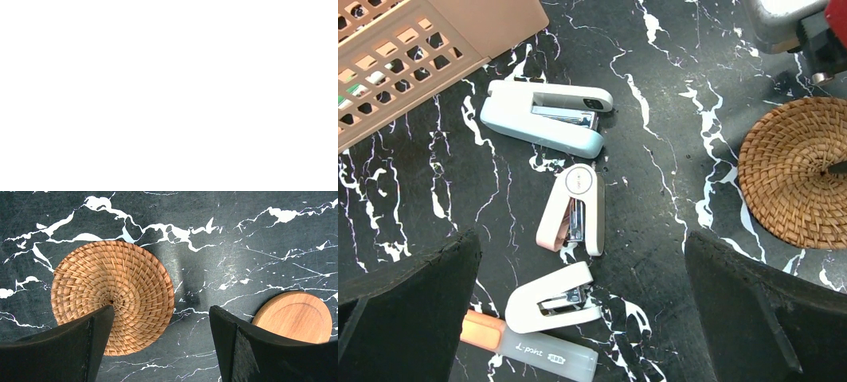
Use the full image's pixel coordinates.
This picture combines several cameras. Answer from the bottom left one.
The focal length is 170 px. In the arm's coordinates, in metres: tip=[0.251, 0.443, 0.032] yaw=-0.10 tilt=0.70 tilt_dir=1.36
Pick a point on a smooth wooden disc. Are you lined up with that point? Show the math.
Smooth wooden disc: at (293, 317)
Going straight down, the gripper lands at: (159, 306)
Gap right in the picture ≈ 0.135 m
Gap up in the picture ≈ -0.017 m
Picture right, in the arm's axes = (cos(yaw), sin(yaw)) = (cos(-0.10), sin(-0.10)) = (0.995, -0.100)
Picture up, in the arm's axes = (-sin(yaw), cos(yaw)) = (0.100, 0.995)
Move = gap right × picture right + gap up × picture up = 0.135 × (0.995, -0.100) + (-0.017) × (0.100, 0.995) = (0.133, -0.030) m
New position = tip + move = (0.251, 0.443) + (0.133, -0.030) = (0.384, 0.413) m
Length of the move = √(0.133² + (-0.030)²) = 0.136 m
Lined up (within 0.02 m)? 0.136 ≥ 0.02, so no
